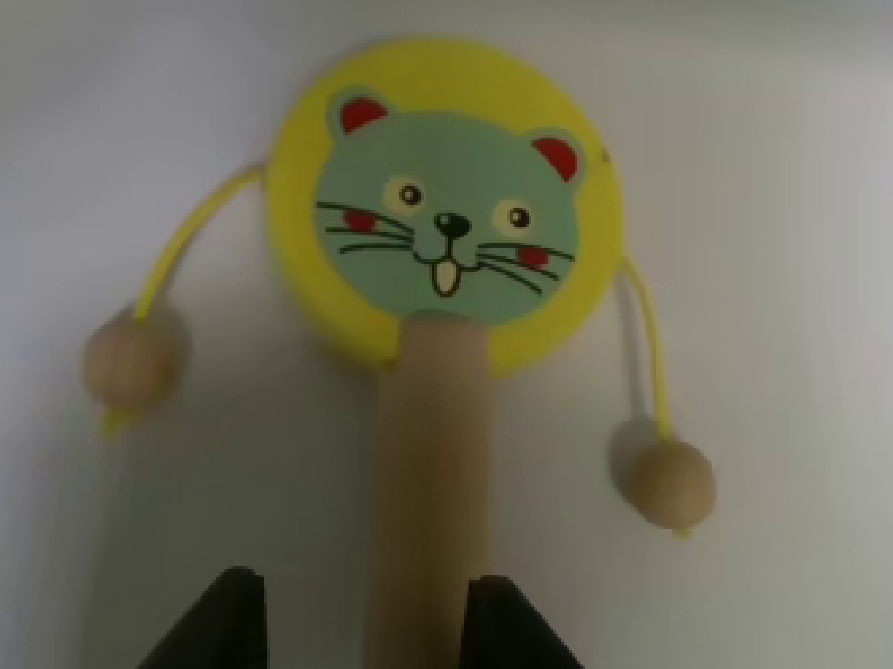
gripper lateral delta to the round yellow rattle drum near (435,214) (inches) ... right by 0.4
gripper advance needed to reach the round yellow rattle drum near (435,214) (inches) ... 1.7
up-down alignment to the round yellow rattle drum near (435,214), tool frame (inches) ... up by 1.1
